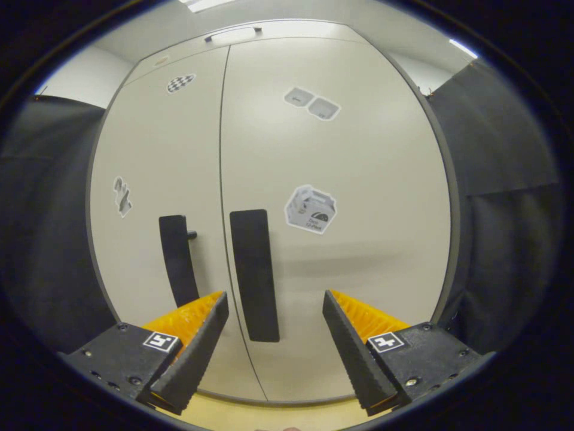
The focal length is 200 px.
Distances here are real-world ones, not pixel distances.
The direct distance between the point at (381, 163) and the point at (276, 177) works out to 0.114 m.
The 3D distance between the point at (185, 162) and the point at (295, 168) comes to 0.124 m.
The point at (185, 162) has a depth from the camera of 0.188 m.
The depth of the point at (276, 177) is 0.184 m.
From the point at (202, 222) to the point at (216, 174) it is 0.060 m.
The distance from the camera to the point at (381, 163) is 0.181 m.
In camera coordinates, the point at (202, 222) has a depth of 0.187 m.
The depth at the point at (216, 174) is 0.186 m.
